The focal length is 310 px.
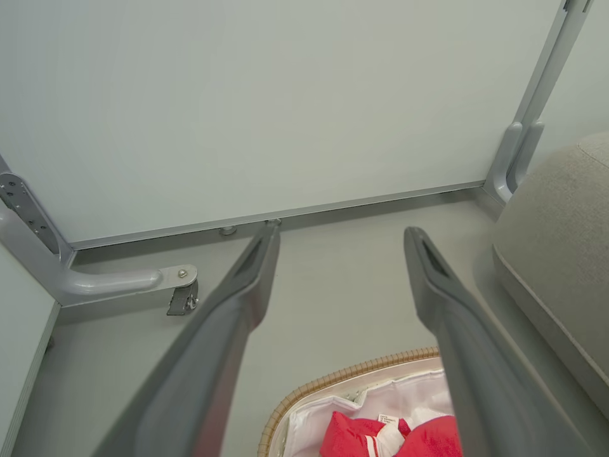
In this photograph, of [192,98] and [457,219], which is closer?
[192,98]

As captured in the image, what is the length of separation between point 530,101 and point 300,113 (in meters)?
0.53

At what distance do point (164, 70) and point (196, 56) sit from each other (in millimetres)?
51

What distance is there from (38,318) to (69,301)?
2.05 inches

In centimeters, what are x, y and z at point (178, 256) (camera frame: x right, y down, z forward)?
(-26.9, 6.0, 69.3)

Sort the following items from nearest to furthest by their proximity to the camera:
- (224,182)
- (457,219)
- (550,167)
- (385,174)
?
(550,167) → (224,182) → (385,174) → (457,219)

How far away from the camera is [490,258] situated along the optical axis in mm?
665

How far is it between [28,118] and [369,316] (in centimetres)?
62.0

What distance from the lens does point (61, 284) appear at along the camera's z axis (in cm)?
49.3

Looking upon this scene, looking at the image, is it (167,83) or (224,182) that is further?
(224,182)

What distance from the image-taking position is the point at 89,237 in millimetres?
609

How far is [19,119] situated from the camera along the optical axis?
44.9cm

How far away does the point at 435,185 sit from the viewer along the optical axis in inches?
28.71

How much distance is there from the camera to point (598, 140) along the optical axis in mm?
391

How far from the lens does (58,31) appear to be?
0.39 meters

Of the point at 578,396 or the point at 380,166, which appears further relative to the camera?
the point at 380,166

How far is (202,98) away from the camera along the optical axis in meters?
0.49

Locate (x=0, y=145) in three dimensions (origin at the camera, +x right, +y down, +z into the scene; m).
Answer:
(-0.448, -0.122, 0.467)

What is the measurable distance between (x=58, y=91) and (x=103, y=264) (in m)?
0.36

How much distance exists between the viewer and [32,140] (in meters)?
0.47

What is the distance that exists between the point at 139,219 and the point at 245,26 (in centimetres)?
39.4

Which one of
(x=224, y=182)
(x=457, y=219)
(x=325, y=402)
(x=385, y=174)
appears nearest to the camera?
(x=325, y=402)

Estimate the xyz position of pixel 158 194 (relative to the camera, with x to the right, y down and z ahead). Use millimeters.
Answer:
(-263, -63, 582)
